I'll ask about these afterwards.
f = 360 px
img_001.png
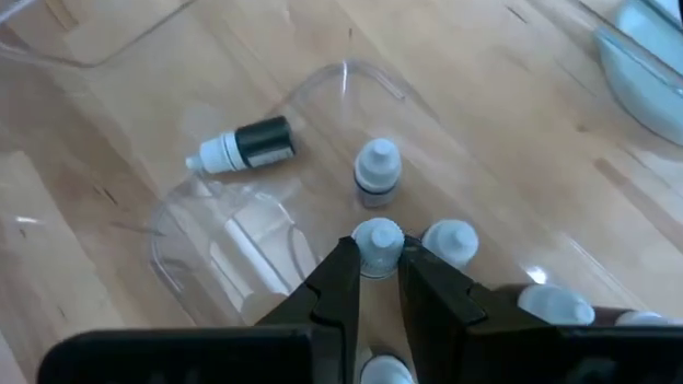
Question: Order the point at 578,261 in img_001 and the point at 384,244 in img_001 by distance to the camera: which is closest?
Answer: I'd say the point at 384,244 in img_001.

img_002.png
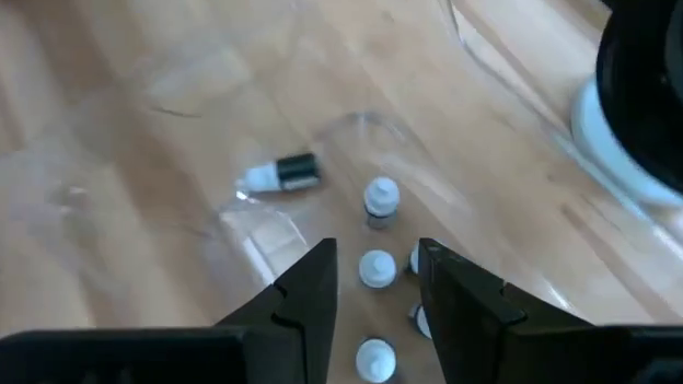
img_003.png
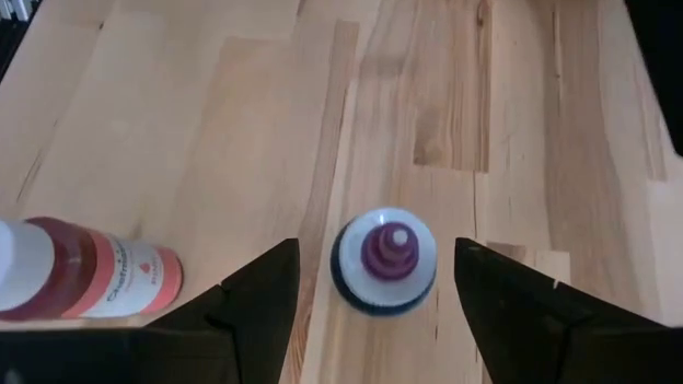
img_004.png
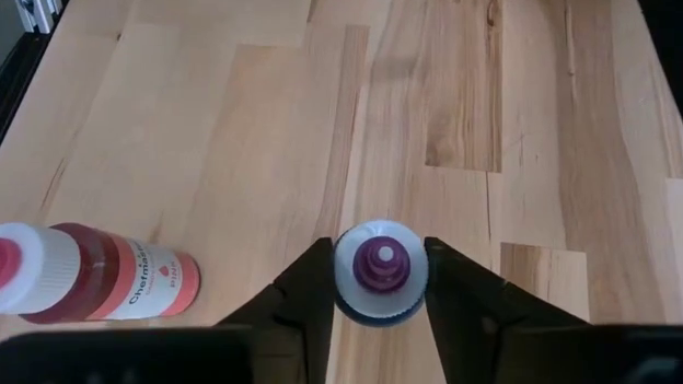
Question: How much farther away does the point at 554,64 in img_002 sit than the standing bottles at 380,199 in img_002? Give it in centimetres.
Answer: Something like 7.4 centimetres.

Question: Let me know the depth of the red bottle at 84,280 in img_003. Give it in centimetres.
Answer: Maybe 12.2 centimetres.

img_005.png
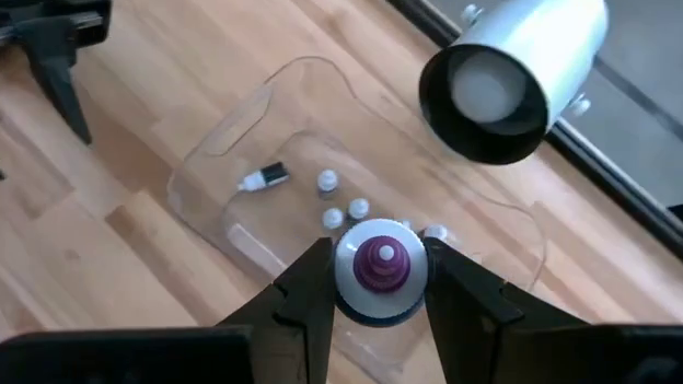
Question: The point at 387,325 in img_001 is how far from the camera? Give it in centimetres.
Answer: Looks like 15.7 centimetres.

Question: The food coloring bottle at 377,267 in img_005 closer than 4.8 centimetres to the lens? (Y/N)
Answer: N

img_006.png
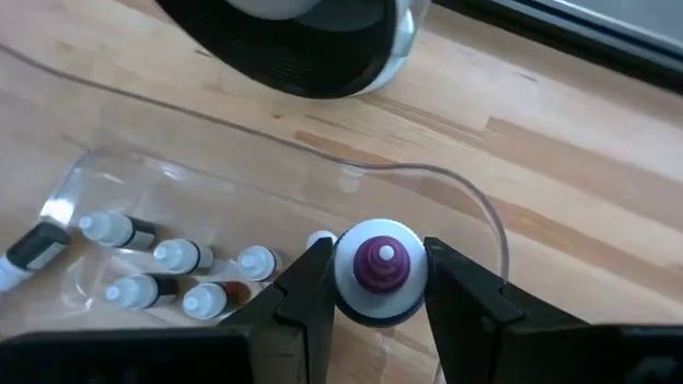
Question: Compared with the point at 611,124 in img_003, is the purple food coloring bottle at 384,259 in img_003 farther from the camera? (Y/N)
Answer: N

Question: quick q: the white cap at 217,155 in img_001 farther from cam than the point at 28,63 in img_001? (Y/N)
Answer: N

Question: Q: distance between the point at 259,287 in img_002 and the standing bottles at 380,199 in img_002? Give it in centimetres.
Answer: 8.9 centimetres or so.

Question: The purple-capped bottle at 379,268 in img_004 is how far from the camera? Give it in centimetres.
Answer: 9.0 centimetres or so.

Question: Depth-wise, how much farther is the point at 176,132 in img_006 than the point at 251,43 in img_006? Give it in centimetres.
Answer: 7.8 centimetres, approximately.

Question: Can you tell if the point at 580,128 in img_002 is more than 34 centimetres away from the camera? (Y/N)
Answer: N

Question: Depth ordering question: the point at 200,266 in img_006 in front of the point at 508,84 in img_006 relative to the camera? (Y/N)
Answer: Y

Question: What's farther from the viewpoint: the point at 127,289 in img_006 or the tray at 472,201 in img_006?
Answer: The tray at 472,201 in img_006 is the farther one.

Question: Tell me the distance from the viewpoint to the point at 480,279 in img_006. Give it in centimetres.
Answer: 7.5 centimetres, roughly.

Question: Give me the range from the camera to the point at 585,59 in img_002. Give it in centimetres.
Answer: About 25.2 centimetres from the camera.

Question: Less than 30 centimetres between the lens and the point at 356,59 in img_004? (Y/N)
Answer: Y

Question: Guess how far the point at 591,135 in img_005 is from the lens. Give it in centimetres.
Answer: Estimated at 43.2 centimetres.

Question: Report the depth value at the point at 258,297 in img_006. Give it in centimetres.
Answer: The point at 258,297 in img_006 sits about 6.9 centimetres away.

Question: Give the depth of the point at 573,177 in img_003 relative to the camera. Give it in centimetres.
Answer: Roughly 20.0 centimetres.

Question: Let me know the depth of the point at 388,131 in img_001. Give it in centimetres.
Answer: 18.1 centimetres or so.

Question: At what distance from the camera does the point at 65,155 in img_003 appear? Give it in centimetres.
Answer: Looks like 21.9 centimetres.

